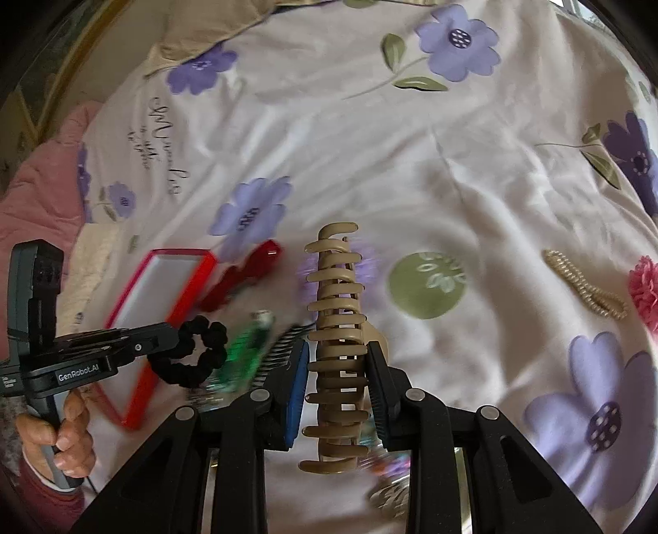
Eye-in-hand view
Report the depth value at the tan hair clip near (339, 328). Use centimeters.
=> roughly 11.3 centimeters
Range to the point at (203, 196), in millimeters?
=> roughly 438 millimeters
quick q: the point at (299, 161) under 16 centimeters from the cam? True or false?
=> false
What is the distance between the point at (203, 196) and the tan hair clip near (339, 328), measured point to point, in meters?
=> roughly 0.458 meters
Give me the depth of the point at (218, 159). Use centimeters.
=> roughly 43.1 centimeters
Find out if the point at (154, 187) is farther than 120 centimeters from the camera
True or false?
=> false
